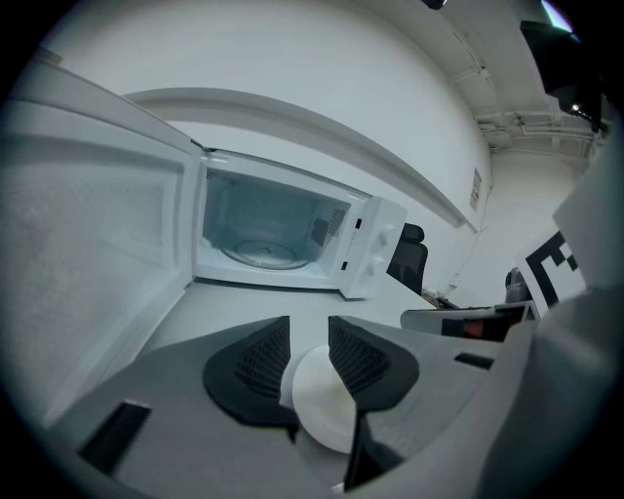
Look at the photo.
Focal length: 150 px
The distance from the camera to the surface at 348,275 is 33.3 cm.
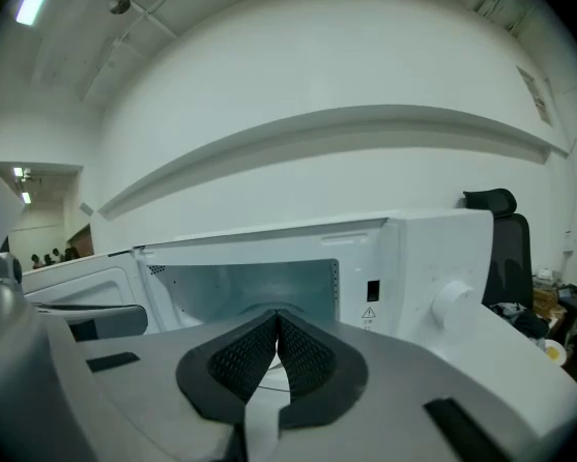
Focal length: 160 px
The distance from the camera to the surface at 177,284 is 25.4 cm.
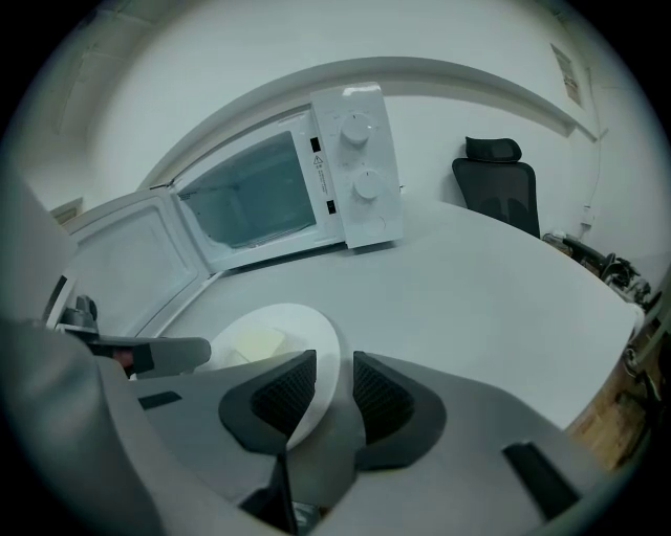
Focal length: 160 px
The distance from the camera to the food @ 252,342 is 13.3 cm.
